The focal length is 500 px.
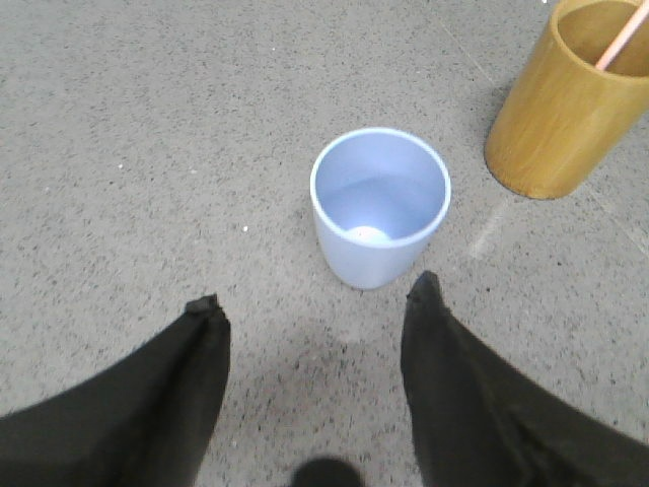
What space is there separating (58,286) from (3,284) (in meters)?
0.040

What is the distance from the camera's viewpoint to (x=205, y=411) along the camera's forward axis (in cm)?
9.9

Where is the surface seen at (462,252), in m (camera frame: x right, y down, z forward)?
(0.103, 0.023, 0.373)

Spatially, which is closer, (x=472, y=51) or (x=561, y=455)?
(x=561, y=455)

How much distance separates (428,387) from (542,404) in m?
0.029

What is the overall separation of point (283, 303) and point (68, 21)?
36.0 centimetres

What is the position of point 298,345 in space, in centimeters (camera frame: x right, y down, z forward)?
(-1.8, 8.5, 34.0)

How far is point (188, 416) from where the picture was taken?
3.52 inches

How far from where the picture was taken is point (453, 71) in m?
0.459

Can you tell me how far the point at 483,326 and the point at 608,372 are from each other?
0.276ft

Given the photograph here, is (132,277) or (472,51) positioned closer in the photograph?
(132,277)

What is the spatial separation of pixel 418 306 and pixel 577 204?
1.082 feet

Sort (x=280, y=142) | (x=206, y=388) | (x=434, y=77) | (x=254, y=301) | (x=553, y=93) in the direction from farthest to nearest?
(x=434, y=77) > (x=280, y=142) > (x=254, y=301) > (x=553, y=93) > (x=206, y=388)

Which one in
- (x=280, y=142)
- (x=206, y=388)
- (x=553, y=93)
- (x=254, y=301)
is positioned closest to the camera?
(x=206, y=388)

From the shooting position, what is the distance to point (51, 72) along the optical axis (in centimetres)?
45.7

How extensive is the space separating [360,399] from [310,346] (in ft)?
0.155

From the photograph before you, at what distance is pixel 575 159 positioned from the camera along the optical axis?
1.132 feet

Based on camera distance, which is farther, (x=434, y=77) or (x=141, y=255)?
(x=434, y=77)

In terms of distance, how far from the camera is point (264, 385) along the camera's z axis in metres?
0.328

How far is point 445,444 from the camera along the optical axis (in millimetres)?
91

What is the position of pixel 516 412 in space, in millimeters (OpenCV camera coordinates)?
(28, 28, 73)

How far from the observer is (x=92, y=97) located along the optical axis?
443 millimetres

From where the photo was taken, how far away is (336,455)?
308mm
